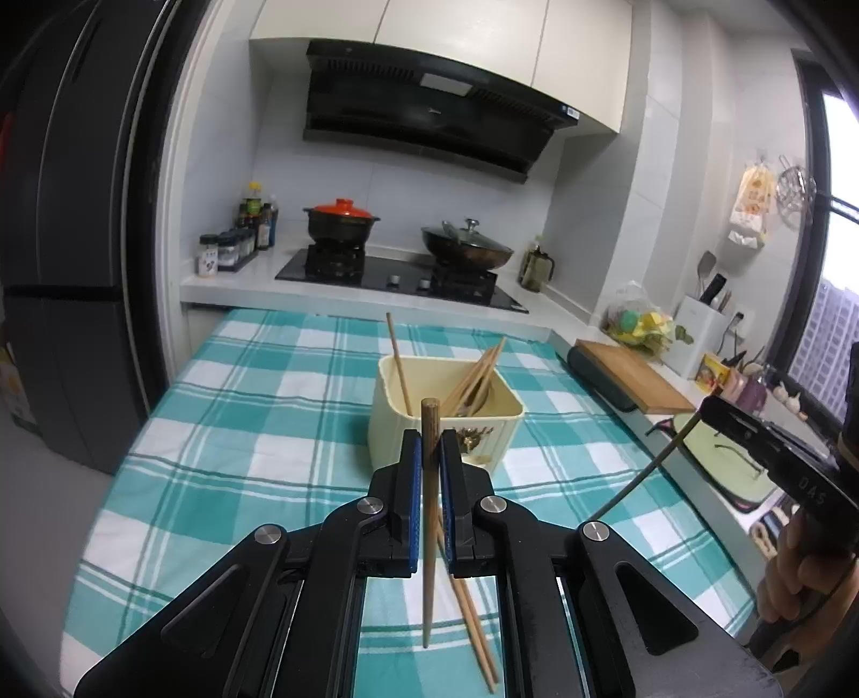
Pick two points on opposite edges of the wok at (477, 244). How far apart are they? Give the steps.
Real span ≈ 28.6 cm
Endpoints: (422, 238), (510, 248)
Span in pixels = sqrt((510 - 422)^2 + (248 - 238)^2) = 89 px
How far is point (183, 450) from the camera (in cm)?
32.6
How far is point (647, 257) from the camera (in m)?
0.952
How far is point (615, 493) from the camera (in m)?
0.427
